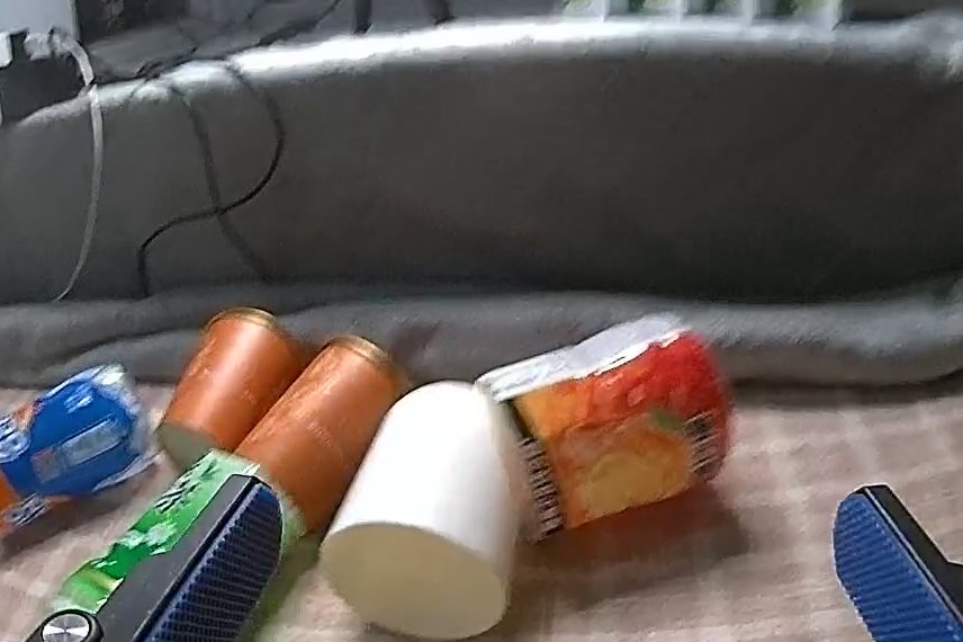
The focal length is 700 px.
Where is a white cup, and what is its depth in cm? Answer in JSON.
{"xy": [420, 549], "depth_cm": 23.4}
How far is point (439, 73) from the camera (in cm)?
38.7
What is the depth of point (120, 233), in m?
0.44
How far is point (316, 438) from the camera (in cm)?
30.7
